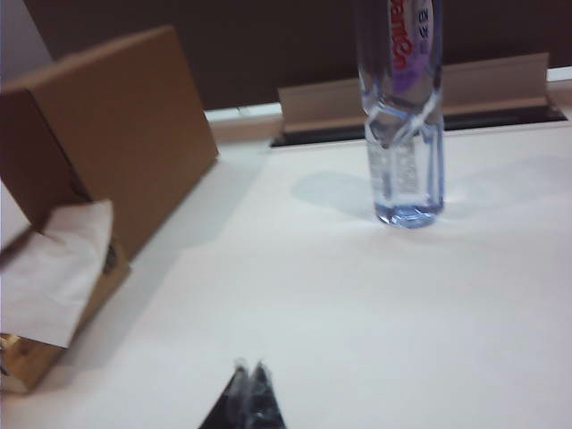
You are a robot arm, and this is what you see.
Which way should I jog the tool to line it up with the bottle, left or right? right
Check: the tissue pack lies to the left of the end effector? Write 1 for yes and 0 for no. 1
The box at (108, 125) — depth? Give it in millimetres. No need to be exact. 376 millimetres
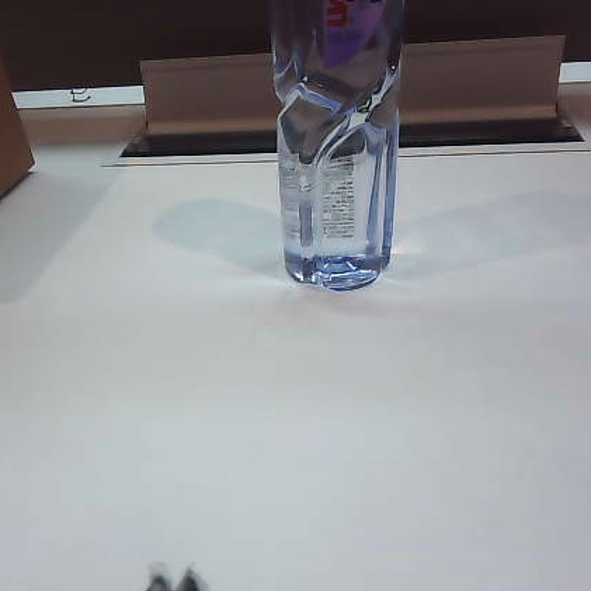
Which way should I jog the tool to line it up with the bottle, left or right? right
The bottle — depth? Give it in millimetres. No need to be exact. 312 millimetres
